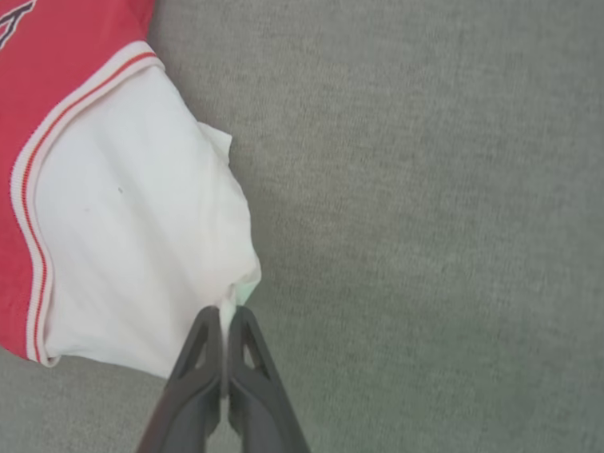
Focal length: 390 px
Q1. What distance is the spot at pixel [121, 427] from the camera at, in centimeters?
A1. 17.8 centimeters

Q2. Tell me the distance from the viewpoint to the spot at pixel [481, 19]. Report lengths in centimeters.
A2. 20.4 centimeters

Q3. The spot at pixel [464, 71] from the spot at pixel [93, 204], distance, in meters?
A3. 0.172 meters

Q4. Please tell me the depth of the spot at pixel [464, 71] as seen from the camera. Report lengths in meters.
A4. 0.197 meters

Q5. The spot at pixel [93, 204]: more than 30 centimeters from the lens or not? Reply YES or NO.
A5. NO

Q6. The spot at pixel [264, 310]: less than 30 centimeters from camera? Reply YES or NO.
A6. YES

